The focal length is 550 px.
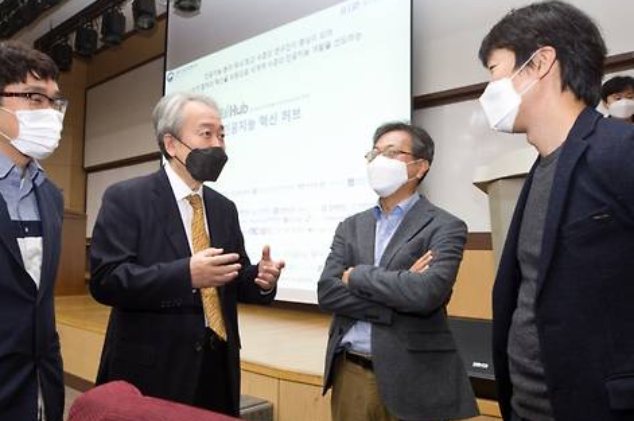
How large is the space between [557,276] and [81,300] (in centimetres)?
526

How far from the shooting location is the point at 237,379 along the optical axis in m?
1.51

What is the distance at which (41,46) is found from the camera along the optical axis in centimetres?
635

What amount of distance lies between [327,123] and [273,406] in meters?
1.78

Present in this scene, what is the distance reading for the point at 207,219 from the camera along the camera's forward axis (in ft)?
5.23

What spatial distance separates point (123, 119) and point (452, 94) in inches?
161

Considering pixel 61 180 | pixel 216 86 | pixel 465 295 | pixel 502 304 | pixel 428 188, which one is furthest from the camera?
pixel 61 180

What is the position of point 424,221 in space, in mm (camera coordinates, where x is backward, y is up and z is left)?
(-1738, -35, -328)

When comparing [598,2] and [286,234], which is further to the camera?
[286,234]

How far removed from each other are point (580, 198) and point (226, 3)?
12.9ft

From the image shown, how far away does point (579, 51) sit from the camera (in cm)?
114

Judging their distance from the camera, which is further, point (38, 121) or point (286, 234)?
point (286, 234)

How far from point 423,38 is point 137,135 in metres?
3.50

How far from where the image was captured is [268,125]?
3.86 meters

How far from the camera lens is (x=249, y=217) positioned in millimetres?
3905

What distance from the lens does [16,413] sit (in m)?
1.02

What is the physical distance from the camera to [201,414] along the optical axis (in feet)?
1.98

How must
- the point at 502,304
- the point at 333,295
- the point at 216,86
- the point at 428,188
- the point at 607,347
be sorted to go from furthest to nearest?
the point at 216,86, the point at 428,188, the point at 333,295, the point at 502,304, the point at 607,347

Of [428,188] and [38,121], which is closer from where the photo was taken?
[38,121]

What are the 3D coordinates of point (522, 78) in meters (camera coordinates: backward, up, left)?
(-1.19, 0.27, -0.42)

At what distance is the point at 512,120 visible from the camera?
124 centimetres

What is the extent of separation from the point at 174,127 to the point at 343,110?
6.42ft

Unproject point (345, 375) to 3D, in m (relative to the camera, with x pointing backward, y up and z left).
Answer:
(-1.72, -0.52, -0.09)
